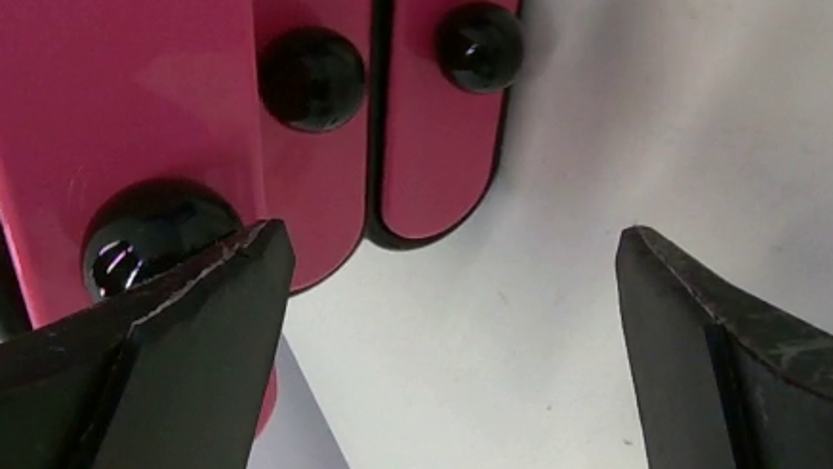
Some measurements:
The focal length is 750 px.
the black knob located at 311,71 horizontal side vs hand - left
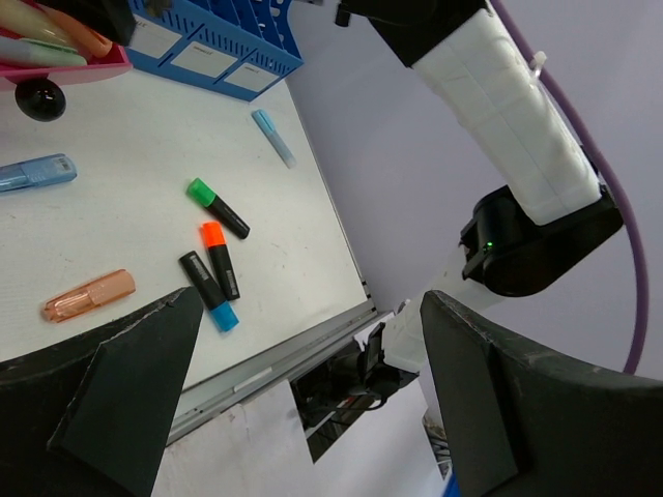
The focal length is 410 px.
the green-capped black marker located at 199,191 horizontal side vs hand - left
